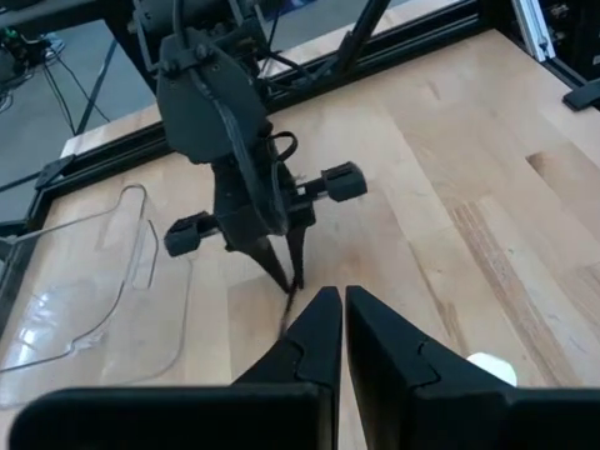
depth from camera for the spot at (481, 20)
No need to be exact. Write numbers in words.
fifty-six centimetres
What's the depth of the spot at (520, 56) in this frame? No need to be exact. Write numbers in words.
fifty centimetres
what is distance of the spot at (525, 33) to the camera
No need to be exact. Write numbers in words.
fifty centimetres
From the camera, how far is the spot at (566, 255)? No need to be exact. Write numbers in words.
thirty-three centimetres
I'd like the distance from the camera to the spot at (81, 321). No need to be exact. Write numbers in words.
forty-six centimetres
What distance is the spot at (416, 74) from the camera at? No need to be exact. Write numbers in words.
fifty-five centimetres
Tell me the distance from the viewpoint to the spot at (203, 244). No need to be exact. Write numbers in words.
forty-seven centimetres
